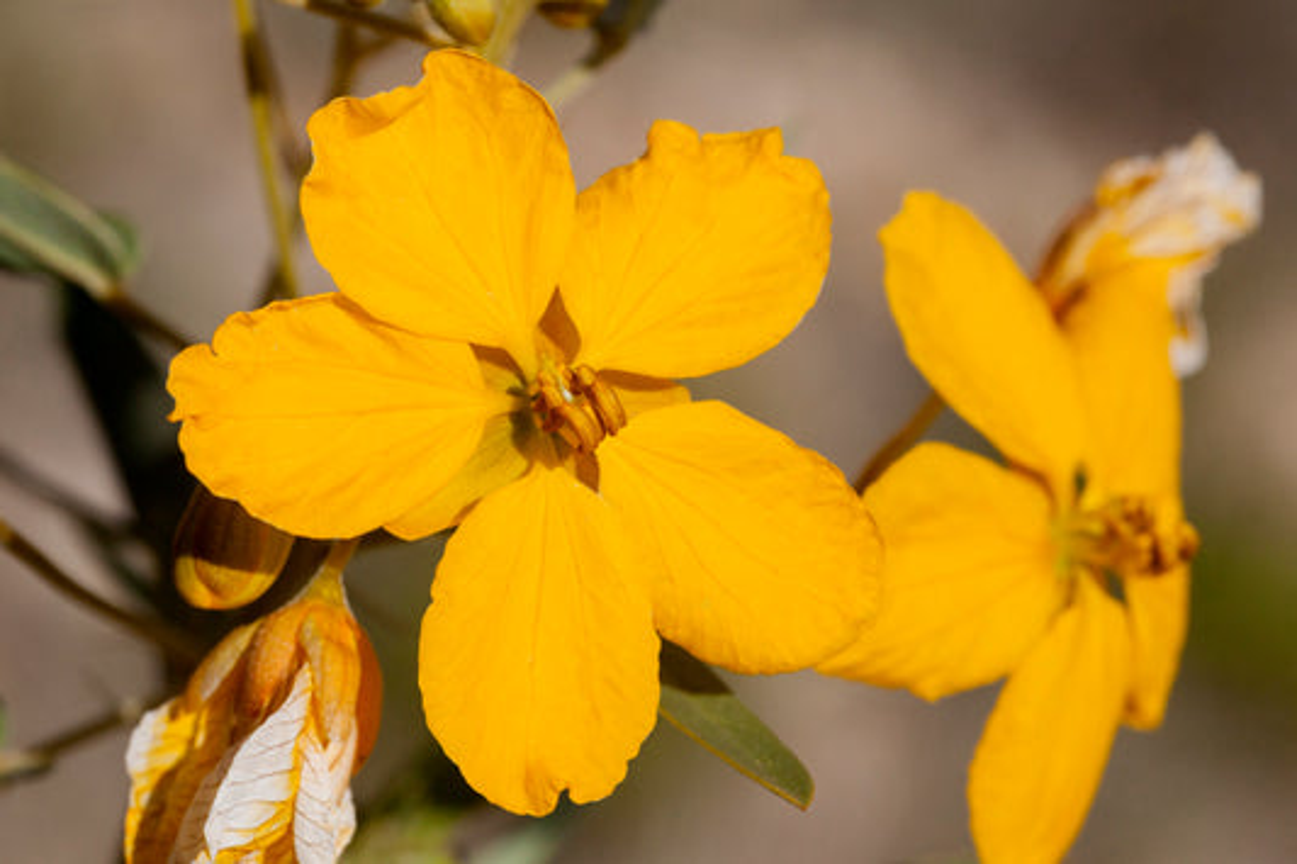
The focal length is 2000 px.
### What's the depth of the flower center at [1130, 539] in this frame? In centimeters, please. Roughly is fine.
10

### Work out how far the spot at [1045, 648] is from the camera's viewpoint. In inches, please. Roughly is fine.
4

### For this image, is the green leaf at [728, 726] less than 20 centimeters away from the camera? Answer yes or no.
yes

